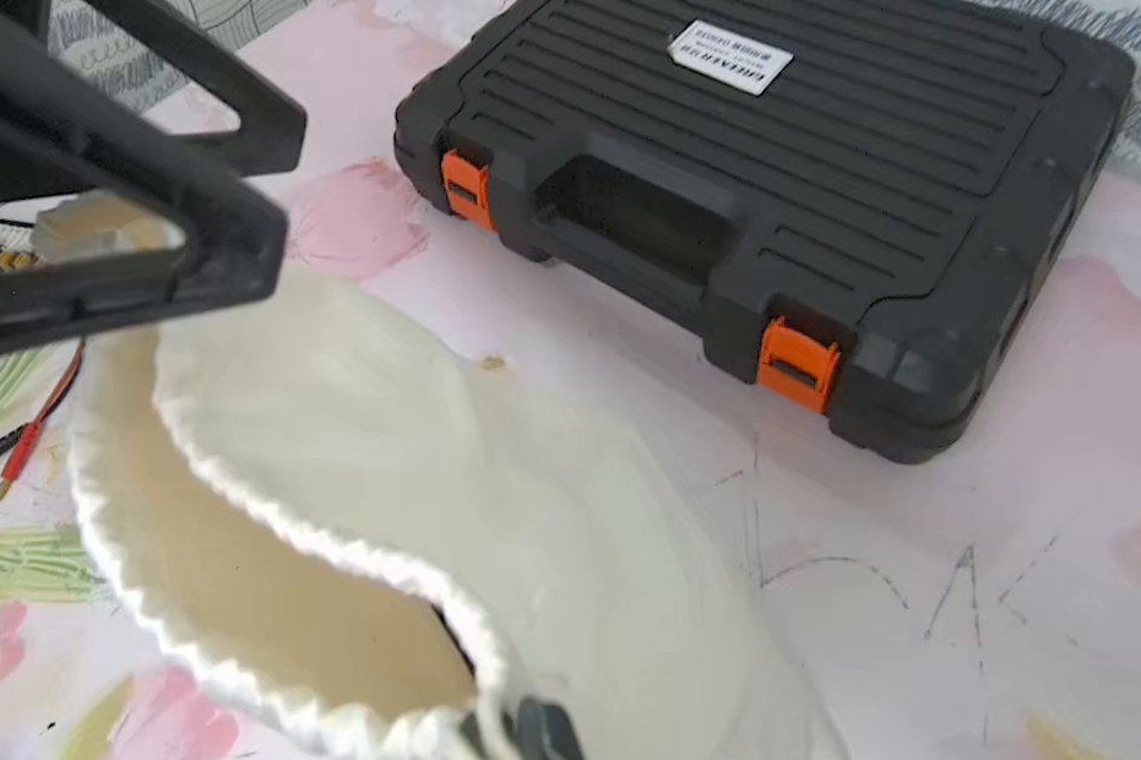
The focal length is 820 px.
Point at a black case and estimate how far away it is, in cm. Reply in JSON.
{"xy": [840, 223], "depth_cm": 42.4}
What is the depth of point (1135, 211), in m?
0.50
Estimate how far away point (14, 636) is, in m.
0.44
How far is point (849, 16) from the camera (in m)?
0.52
